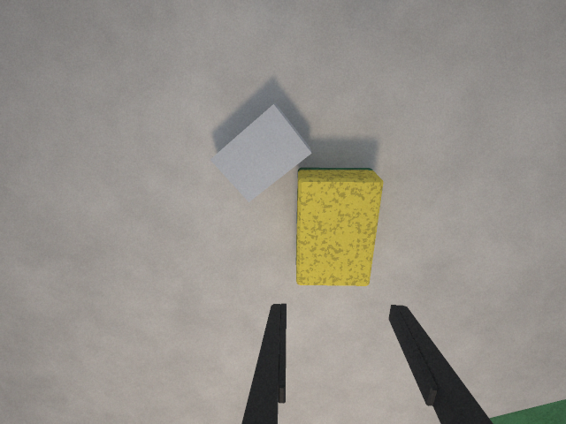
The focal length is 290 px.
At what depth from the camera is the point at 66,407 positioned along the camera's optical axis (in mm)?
344

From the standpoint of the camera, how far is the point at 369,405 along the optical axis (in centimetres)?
32.9

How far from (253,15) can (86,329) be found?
1.054 ft

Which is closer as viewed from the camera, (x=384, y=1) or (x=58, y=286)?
(x=384, y=1)

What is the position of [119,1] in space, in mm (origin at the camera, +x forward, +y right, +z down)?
(185, -103, -134)

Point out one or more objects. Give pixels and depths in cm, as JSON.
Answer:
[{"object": "sponge", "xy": [336, 225], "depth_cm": 20.8}, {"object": "block", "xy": [262, 153], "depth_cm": 20.0}]

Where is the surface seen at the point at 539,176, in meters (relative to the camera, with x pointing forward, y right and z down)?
(0.222, 0.194, -0.027)

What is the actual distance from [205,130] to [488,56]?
198 mm

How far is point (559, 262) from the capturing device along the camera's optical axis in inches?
9.88

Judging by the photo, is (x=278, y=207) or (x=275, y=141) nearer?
(x=275, y=141)

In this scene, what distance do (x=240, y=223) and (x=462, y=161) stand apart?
7.01 inches

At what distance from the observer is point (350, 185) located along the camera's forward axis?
19.6cm

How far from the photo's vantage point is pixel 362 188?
19.7 cm

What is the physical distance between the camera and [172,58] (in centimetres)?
19.7

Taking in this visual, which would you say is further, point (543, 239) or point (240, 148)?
point (543, 239)

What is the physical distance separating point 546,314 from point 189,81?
0.369m

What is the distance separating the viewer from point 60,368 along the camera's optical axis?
12.54 inches

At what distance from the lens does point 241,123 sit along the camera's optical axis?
21.3 centimetres
